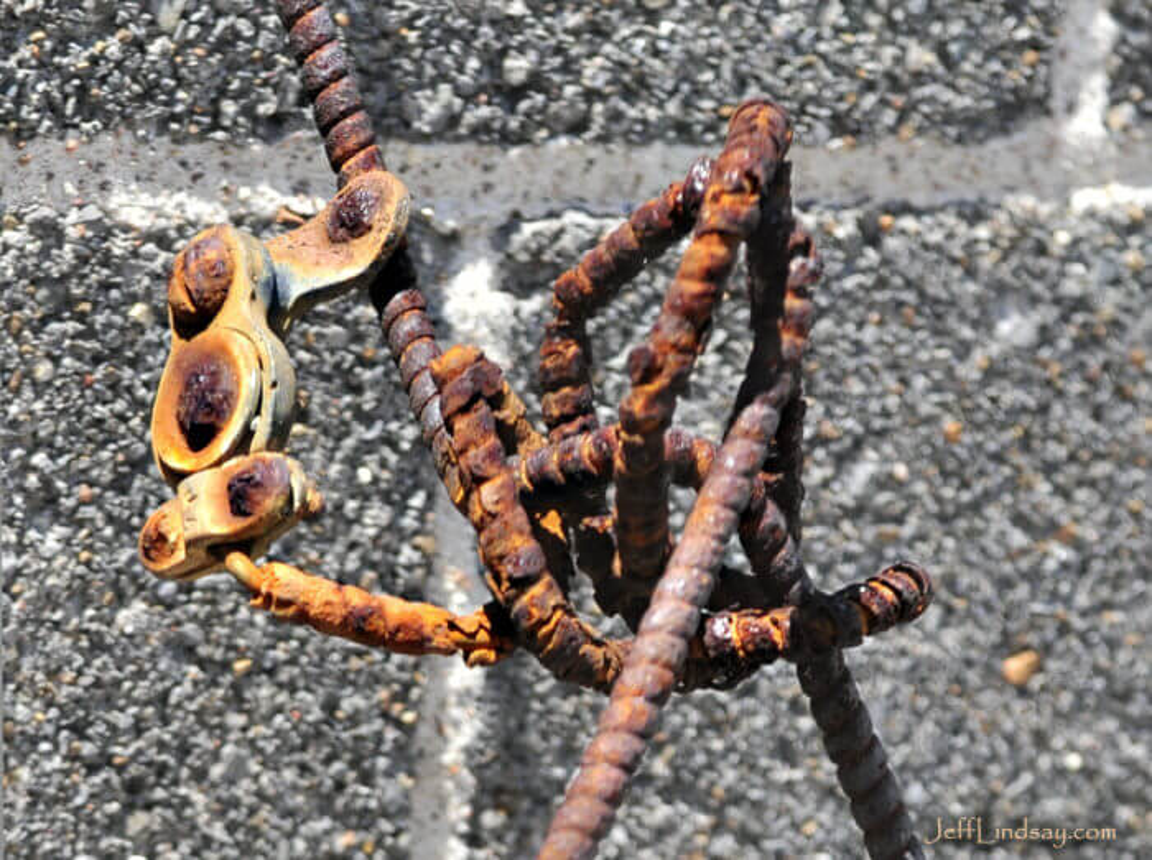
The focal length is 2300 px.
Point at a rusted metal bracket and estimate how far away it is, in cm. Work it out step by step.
Pixel: (249, 374)
Edge pixels: (170, 577), (364, 173)
Span in pixels = sqrt((364 - 170)^2 + (577 - 173)^2) = 448 px
Real span ≈ 9.5 cm
Depth = focal length * real span / span in pixels = 2300 * 9.5 / 448 = 48.8 cm
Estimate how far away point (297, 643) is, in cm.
61.7
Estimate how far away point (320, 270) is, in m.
0.51
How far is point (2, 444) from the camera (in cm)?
60.3
